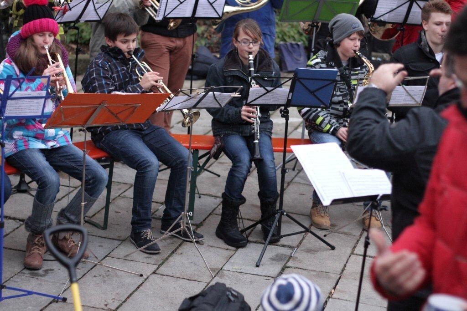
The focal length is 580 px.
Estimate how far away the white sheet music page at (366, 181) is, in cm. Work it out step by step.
Edges: (346, 183), (390, 181)
Actual size: about 23.8 cm
Size in the image = sqrt((390 - 346)^2 + (183 - 181)^2) = 44 px
Depth = focal length * actual size / size in the image = 580 * 23.8 / 44 = 313.7 cm
